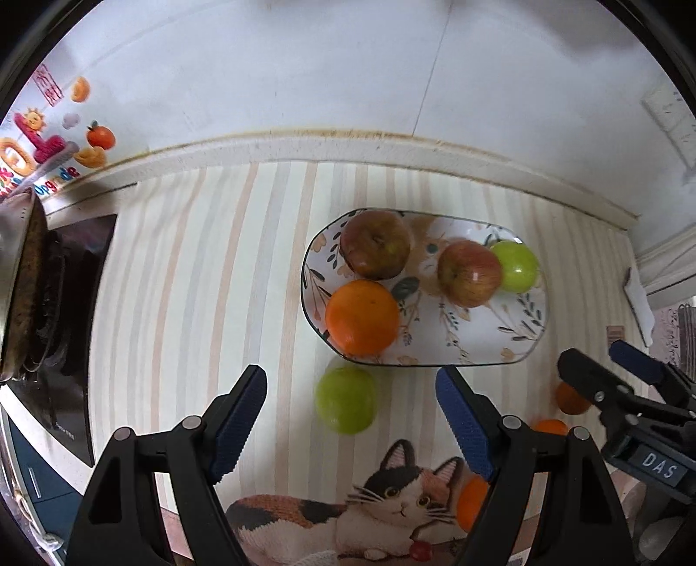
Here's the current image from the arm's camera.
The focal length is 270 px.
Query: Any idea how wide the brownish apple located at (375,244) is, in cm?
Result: 6.2
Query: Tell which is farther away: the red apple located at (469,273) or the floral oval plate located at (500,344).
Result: floral oval plate
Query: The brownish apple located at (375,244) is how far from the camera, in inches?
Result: 8.7
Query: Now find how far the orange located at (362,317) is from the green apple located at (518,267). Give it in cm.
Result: 17.2
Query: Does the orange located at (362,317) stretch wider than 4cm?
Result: Yes
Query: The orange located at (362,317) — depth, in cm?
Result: 20.8
